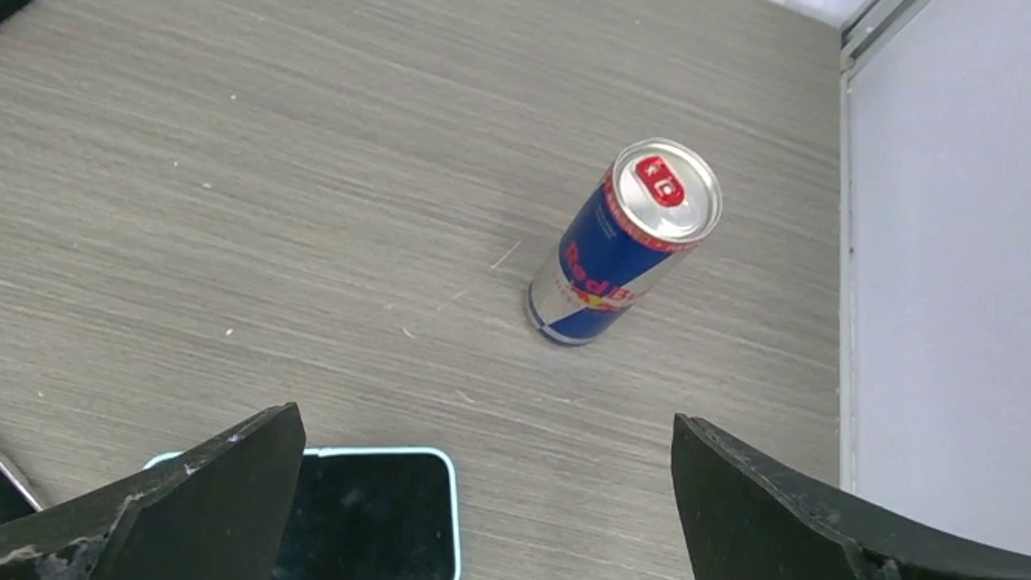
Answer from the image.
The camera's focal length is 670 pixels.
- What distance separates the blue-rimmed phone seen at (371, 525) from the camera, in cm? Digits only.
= 33.1
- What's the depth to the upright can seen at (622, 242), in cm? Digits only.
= 29.3
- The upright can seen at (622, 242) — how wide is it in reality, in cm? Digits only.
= 4.9
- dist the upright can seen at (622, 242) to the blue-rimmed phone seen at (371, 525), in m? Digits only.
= 0.182
